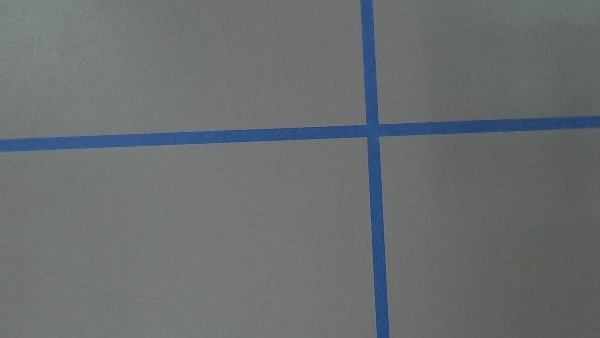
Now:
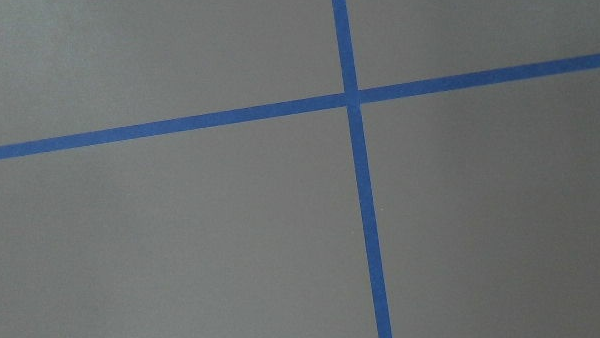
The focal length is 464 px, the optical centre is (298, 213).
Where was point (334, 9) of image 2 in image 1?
[364, 50]
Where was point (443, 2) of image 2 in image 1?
[460, 56]
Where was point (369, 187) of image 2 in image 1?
[381, 212]
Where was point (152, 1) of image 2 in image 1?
[198, 21]
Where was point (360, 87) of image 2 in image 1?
[381, 122]
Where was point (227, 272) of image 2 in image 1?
[241, 279]
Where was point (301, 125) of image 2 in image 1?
[324, 149]
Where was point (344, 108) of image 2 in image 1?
[364, 138]
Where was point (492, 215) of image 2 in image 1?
[488, 248]
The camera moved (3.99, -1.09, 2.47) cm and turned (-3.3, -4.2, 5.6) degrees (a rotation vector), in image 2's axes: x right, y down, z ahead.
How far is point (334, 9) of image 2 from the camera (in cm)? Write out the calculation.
In image 1: (364, 50)
Lens distortion: small
With the camera's turn undone = (364, 50) rotated by (3.3, 4.2, -5.6) degrees = (383, 10)
Parallax in x = 383 − 334 = 49 px
Pixels from centre = 383 − 298 = 85 px
Depth = (focal length × move right − pixels from centre × move ahead) / parallax = (464 × 3.99 − 85 × 2.47) / 49 = (1851.36 − 209.95) / 49 = 1641.41 / 49 = 33.5 cm
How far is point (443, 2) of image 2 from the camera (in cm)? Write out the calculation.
In image 1: (460, 56)
Lens distortion: small
With the camera's turn undone = (460, 56) rotated by (3.3, 4.2, -5.6) degrees = (485, 3)
Parallax in x = 485 − 443 = 42 px
Pixels from centre = 485 − 298 = 187 px
Depth = (focal length × move right − pixels from centre × move ahead) / parallax = (464 × 3.99 − 187 × 2.47) / 42 = (1851.36 − 461.89) / 42 = 1389.47 / 42 = 33.1 cm
